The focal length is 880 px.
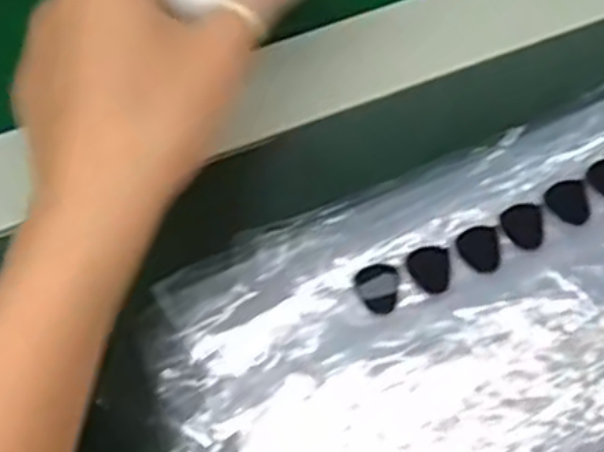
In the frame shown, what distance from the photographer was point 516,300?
0.295m

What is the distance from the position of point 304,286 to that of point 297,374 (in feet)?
0.096

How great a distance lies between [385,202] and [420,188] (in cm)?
1.4

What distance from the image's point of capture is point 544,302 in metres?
0.293

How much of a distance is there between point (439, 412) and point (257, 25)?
0.135 metres

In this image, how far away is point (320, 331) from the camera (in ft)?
0.983

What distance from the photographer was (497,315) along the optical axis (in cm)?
29.4

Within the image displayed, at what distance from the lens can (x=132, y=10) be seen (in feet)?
0.845

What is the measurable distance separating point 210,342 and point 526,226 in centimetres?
11.4

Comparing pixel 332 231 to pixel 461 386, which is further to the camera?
pixel 332 231

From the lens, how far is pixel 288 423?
0.292 metres

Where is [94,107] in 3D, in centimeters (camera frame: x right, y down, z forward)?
(-5.5, -3.2, 24.4)

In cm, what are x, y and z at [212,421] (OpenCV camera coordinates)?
(-2.8, 6.1, 29.5)

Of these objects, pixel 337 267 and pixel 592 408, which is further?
pixel 337 267

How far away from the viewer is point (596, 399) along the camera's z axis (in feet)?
0.921

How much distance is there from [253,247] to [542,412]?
0.113 m

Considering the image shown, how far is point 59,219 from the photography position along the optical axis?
24.1cm

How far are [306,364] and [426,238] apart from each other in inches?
2.32

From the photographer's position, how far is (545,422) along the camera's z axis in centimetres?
27.9

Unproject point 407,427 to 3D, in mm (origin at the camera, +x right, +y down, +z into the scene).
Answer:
(34, 64, 285)
